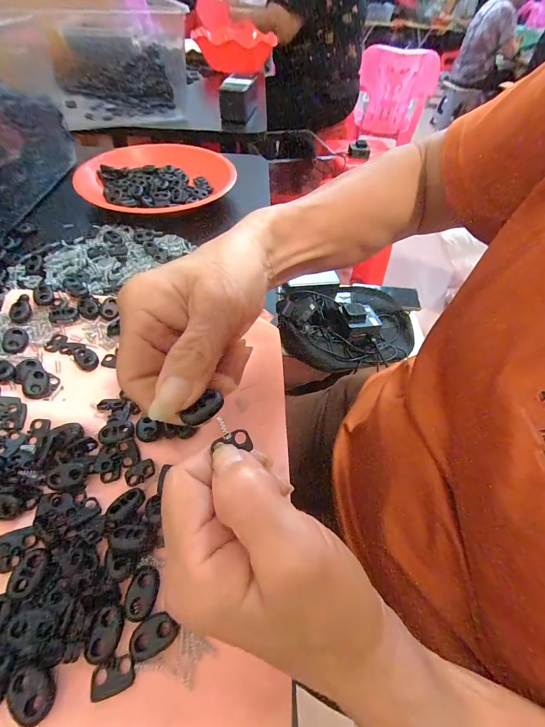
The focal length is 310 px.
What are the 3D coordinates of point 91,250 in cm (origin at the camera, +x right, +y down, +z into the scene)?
(-19.0, -11.8, 32.2)

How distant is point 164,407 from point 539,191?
0.998 ft

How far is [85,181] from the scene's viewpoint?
36.6cm

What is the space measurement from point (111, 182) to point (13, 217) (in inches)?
4.72

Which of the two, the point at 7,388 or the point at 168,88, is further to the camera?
the point at 168,88

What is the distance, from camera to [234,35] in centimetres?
95.9

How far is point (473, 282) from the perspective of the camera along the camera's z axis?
245 millimetres

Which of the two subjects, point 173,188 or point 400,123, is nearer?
point 173,188

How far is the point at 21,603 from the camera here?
148 mm

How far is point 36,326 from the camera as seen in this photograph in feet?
0.842

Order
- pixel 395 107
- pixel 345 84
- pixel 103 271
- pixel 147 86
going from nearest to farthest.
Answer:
pixel 103 271
pixel 147 86
pixel 345 84
pixel 395 107

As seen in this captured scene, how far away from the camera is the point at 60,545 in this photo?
0.537 ft

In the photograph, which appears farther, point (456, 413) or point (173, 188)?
point (173, 188)

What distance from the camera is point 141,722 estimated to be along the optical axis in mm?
129

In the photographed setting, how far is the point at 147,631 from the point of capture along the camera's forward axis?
0.146 metres

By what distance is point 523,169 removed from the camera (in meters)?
0.229

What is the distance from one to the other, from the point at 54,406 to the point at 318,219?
0.233m

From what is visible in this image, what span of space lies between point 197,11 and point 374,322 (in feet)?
3.265

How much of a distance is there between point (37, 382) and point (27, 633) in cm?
14.5

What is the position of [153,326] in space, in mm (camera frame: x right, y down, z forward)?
(-57, -18, 148)

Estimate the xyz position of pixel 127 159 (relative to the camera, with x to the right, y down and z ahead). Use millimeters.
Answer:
(-201, -284, 428)

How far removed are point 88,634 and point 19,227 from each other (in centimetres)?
38.7

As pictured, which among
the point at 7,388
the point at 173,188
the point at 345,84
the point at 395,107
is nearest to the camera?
the point at 7,388
